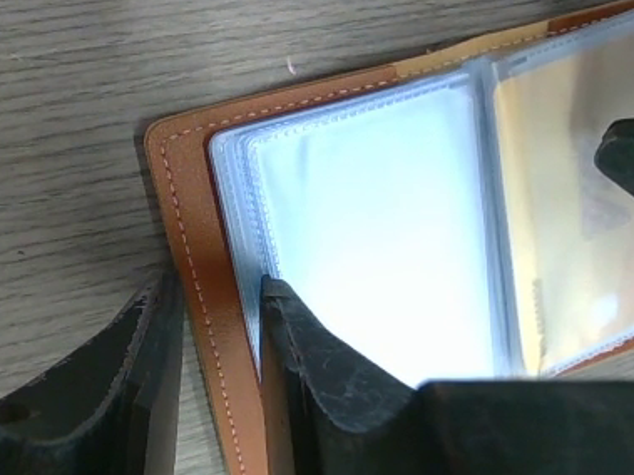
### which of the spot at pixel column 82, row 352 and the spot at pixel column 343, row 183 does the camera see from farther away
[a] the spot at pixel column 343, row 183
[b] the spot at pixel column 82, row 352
[a] the spot at pixel column 343, row 183

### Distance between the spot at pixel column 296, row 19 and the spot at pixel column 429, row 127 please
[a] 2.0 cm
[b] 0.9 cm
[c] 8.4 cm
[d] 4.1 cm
[d] 4.1 cm

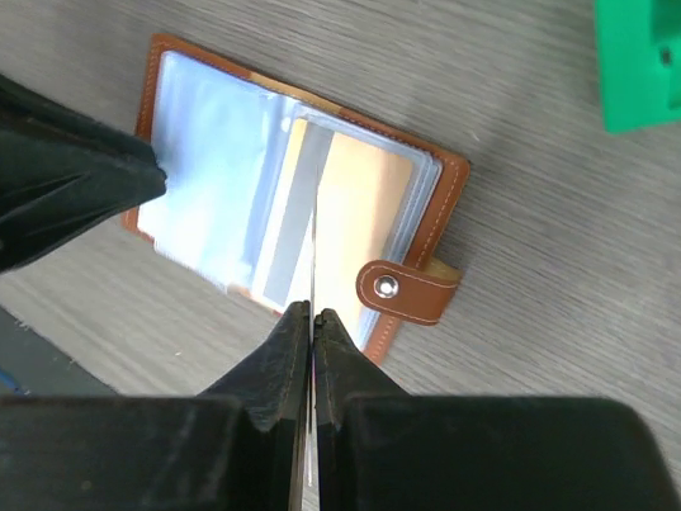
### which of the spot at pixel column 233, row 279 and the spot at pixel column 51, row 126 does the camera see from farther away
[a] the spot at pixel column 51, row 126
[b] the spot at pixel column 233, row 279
[b] the spot at pixel column 233, row 279

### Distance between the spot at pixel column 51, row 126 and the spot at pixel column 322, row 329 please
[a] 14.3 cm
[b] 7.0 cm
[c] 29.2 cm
[a] 14.3 cm

